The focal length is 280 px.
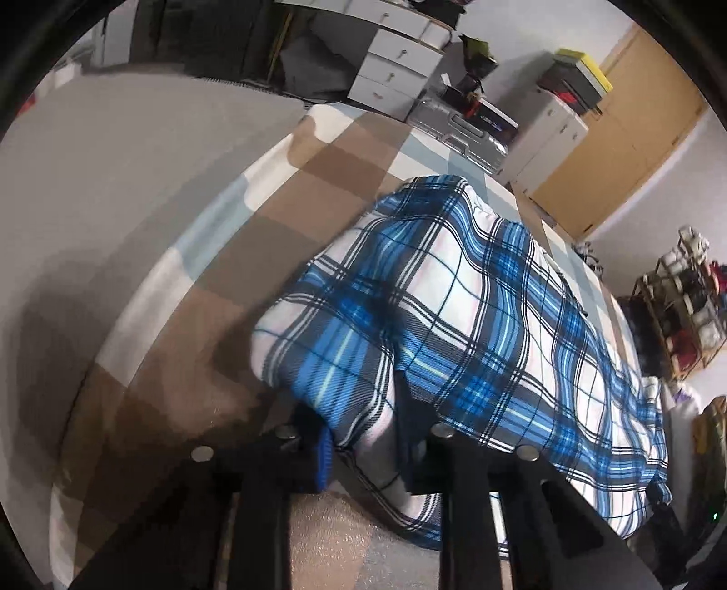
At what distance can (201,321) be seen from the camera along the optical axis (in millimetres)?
96

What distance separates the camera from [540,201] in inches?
65.49

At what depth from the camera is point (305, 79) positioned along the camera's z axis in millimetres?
1081

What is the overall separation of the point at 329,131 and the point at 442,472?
0.237m

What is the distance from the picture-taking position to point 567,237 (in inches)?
67.02

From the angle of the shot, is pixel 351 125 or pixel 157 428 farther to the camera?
pixel 351 125

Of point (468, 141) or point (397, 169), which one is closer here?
point (397, 169)

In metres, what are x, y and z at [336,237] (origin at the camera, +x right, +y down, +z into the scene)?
(-0.015, -0.039, 0.144)

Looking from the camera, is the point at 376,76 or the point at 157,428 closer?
the point at 157,428

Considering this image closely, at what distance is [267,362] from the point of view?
0.287 ft

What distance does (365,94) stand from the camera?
1.103m

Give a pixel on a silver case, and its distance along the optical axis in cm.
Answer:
(459, 132), 96.6 cm

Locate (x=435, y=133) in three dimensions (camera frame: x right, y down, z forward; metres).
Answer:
(0.308, -0.759, 1.000)

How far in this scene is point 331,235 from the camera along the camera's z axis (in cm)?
14.4

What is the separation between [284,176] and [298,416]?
135mm

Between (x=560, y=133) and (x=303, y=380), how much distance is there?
5.098 ft

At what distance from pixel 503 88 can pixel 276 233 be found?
6.171 feet

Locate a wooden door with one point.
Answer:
[627, 118]

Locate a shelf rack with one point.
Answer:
[681, 310]

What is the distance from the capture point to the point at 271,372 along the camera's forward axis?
0.087m
